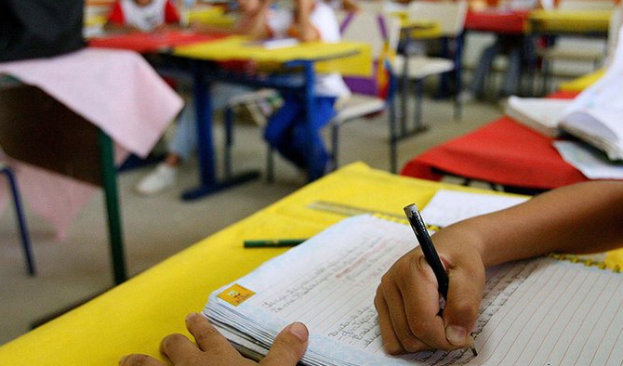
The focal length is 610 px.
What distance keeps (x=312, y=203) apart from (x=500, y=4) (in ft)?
19.7

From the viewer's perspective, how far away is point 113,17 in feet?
13.8

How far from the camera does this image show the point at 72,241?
2465 millimetres

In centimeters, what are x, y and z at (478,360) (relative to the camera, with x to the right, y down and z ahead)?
(12, 13, 45)

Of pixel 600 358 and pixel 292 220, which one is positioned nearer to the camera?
pixel 600 358

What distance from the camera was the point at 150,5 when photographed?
166 inches

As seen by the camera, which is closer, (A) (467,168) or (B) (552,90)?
(A) (467,168)

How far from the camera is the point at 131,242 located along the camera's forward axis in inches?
96.2

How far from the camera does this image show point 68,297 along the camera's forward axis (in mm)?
2017

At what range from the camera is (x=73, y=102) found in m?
1.70

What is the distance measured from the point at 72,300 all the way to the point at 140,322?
1597 mm

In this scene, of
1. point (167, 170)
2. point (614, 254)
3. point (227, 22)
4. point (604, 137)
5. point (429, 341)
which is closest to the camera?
point (429, 341)

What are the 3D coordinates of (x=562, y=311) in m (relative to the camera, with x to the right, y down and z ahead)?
(0.21, 0.11, 0.52)

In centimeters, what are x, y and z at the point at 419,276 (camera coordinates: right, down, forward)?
(8, 7, 47)

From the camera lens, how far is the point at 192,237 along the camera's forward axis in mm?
2494

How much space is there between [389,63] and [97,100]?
1.77 meters

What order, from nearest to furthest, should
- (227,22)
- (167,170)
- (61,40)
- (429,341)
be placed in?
(429,341)
(61,40)
(167,170)
(227,22)

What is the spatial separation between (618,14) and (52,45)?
270cm

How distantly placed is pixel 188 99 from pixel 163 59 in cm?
34

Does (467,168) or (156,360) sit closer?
(156,360)

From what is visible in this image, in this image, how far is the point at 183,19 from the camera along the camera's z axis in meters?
5.00

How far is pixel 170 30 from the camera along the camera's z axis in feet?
11.9

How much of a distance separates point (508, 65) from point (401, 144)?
78.4 inches
